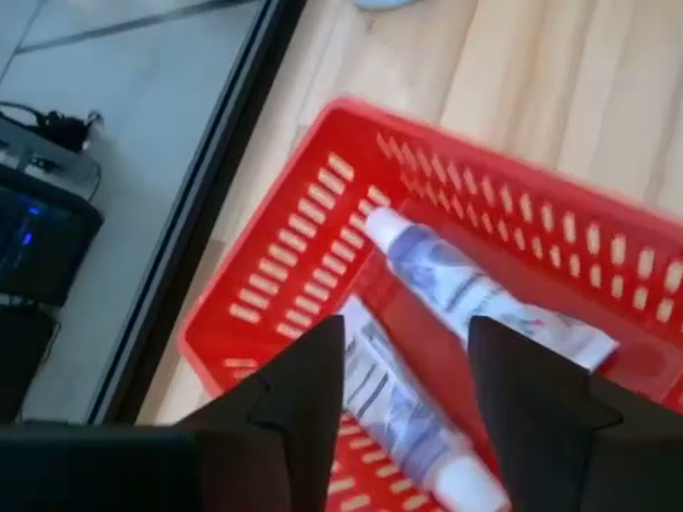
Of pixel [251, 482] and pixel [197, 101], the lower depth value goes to pixel [251, 482].
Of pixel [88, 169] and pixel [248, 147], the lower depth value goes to pixel [248, 147].
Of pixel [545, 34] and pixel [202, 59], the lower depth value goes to pixel [545, 34].
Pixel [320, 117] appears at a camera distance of 17.0 cm.
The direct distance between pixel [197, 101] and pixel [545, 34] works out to 219.8 cm.
